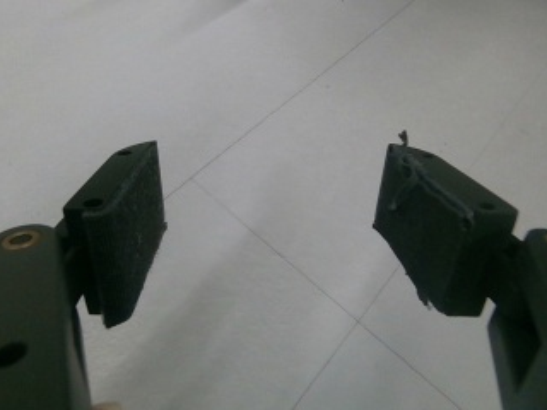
(1) what's the real distance pixel (354, 204) to pixel (207, 151)
Report lengths in centimetres.
Solution: About 7.1 cm.
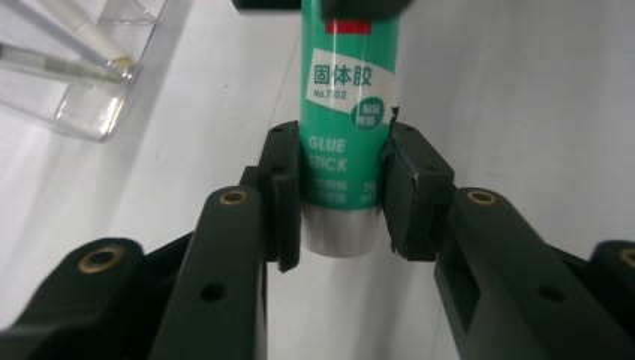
(2) what's the real distance pixel (569, 236) to pixel (101, 128)
Report lengths in centimetres.
Solution: About 23.7 cm.
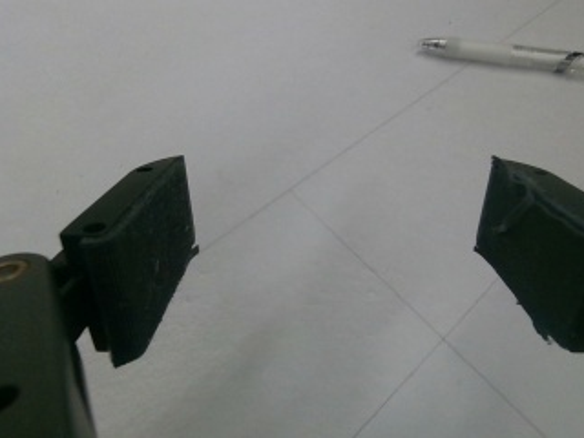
(3) what's the real distance pixel (563, 287) to pixel (312, 99)
Report lengths in centimetres.
Solution: About 16.7 cm.
